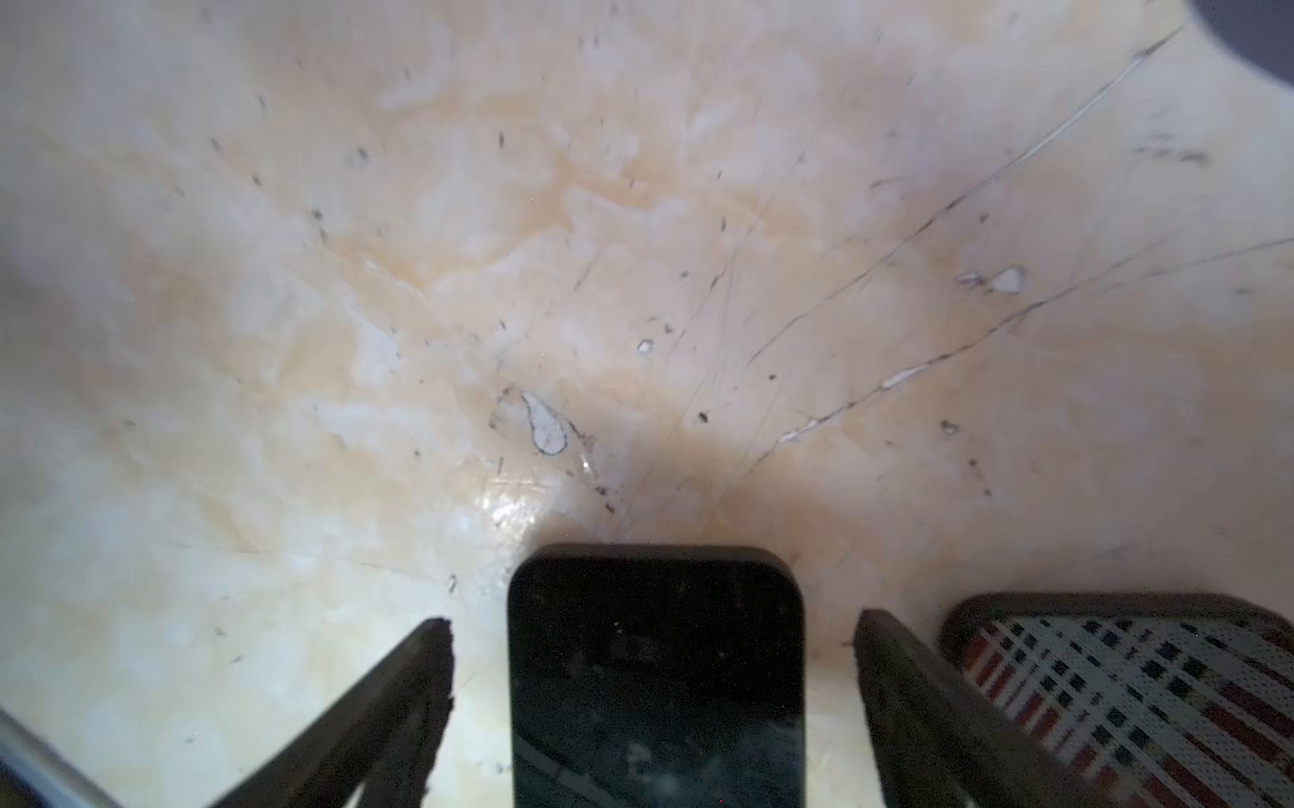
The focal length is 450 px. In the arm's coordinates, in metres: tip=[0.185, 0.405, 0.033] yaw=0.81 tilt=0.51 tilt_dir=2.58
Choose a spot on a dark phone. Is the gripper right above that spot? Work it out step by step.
Dark phone: at (654, 637)
Spot straight below the gripper: (655, 623)
Gap right in the image ≈ -0.001 m
Gap up in the image ≈ -0.004 m
Image right, in the arm's axes = (cos(yaw), sin(yaw)) = (cos(0.81), sin(0.81)) = (0.689, 0.724)
Image up, in the arm's axes = (-sin(yaw), cos(yaw)) = (-0.724, 0.689)
Move = gap right * image right + gap up * image up = -0.001 * (0.689, 0.724) + (-0.004) * (-0.724, 0.689) = (0.002, -0.003) m
Target = tip + move = (0.185, 0.405) + (0.002, -0.003) = (0.187, 0.402) m
Distance to move = sqrt(0.002^2 + (-0.003)^2) = 0.004 m
Lined up (within 0.02 m)? 0.004 < 0.02, so yes
